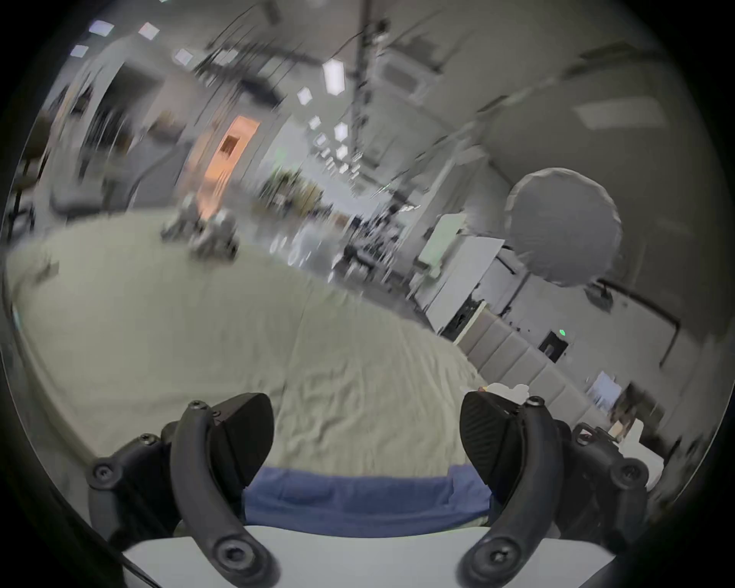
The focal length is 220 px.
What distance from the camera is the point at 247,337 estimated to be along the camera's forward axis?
1.525 ft

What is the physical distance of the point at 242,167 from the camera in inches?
204.74

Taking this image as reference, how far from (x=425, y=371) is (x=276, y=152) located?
7476 mm

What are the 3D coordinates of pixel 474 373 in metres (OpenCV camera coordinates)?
(0.611, 0.456, 1.103)

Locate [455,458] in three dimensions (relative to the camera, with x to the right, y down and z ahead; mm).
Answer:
(241, 453, 455)

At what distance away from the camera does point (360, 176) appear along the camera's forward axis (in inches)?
272.19

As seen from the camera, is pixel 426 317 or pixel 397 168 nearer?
pixel 426 317

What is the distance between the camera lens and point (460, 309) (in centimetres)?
293.9

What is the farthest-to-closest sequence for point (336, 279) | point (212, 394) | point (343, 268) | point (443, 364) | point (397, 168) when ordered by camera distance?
point (397, 168)
point (343, 268)
point (336, 279)
point (443, 364)
point (212, 394)

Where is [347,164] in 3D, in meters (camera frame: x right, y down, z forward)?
(-0.728, -4.501, 6.632)

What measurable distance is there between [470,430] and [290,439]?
34.1 centimetres

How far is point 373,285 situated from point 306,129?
5881 mm

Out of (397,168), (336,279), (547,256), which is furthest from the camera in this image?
(397,168)

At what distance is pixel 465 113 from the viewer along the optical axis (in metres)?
3.899

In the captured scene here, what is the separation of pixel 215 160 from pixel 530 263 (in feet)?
26.039

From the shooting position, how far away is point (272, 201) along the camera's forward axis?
196.78 inches

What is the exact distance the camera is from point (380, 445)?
0.398 m

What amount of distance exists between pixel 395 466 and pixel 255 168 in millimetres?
7430

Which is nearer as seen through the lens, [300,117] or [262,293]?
[262,293]

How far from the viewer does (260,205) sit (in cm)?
484.8

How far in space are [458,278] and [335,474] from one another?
3.496 metres

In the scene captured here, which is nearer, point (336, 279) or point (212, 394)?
point (212, 394)

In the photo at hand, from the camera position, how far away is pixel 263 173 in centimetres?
563.9
